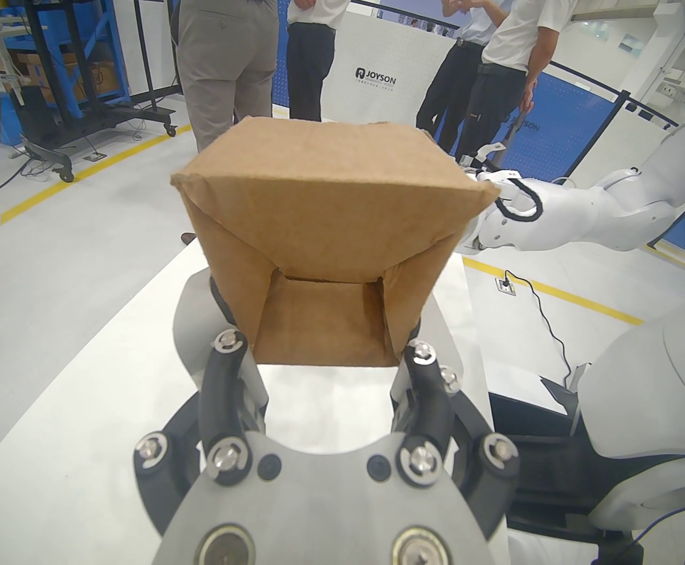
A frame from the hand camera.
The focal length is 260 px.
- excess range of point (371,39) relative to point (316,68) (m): 0.86
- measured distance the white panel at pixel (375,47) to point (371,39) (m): 0.07
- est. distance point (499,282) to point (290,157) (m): 1.94
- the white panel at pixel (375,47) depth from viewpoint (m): 2.25
